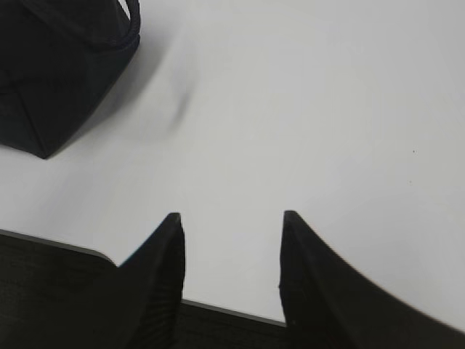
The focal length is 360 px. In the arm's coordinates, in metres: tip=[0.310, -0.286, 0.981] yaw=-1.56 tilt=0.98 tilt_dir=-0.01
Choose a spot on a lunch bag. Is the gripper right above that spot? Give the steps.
Lunch bag: at (59, 65)
Spot straight below the gripper: (220, 326)
Error right in the picture: about -0.170 m
Error up in the picture: about 0.247 m
Picture right, in the arm's axes = (cos(yaw), sin(yaw)) = (cos(-1.56), sin(-1.56)) = (0.011, -1.000)
Picture up, in the arm's axes = (-sin(yaw), cos(yaw)) = (1.000, 0.011)
Move = error right * picture right + error up * picture up = -0.170 * (0.011, -1.000) + 0.247 * (1.000, 0.011) = (0.245, 0.173) m
Goal = tip + move = (0.310, -0.286) + (0.245, 0.173) = (0.555, -0.113) m
Distance to move = sqrt(0.245^2 + 0.173^2) = 0.300 m
Lined up (within 0.02 m)? 0.300 >= 0.02, so no
